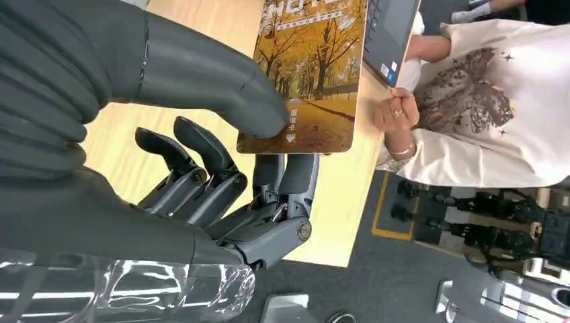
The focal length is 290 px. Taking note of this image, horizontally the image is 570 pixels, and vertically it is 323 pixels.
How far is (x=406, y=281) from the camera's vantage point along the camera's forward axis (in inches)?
99.84

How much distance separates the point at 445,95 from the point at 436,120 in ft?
0.217

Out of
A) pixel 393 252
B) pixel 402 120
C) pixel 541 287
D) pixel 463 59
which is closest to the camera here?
pixel 402 120

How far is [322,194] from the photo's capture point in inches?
19.26

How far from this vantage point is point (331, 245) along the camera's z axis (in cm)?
52.4

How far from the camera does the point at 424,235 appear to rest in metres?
2.603

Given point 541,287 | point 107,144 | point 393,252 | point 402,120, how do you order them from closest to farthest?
point 107,144 → point 402,120 → point 541,287 → point 393,252

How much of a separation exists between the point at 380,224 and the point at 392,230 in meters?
0.194

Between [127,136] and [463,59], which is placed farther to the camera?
[463,59]

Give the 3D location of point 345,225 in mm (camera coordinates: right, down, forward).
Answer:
(112, 114, 542)

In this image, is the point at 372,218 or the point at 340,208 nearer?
the point at 340,208

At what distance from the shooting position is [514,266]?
5.926ft

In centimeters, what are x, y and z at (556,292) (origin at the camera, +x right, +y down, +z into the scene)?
(134.9, 64.0, 143.8)

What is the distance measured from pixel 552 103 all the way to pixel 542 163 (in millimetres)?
128

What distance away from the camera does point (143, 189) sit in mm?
301

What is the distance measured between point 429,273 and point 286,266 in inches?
79.12

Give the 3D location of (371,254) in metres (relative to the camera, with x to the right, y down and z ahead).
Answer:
(0.619, 0.648, 2.080)

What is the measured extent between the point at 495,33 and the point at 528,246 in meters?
1.412

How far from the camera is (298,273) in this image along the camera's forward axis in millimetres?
1618

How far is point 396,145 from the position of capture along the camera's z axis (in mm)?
638

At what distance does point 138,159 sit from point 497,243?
205.0 cm

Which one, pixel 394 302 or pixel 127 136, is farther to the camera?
pixel 394 302

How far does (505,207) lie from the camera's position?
173.9 centimetres
